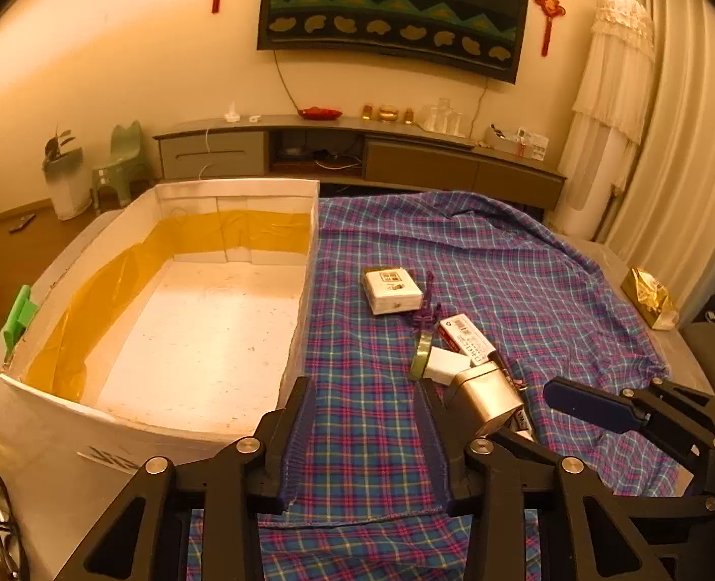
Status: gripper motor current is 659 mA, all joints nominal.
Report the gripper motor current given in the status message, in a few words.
659 mA

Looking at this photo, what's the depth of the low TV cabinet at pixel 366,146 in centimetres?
140.4 cm

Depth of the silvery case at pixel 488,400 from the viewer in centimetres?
23.1 cm

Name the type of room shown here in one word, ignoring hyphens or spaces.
Lounge

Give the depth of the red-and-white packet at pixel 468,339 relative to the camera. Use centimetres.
32.4 cm

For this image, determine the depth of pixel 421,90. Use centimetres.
152.0 cm

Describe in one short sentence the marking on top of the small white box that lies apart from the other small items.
It has a dark square printed emblem on its top.

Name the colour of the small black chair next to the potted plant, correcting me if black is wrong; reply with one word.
Green

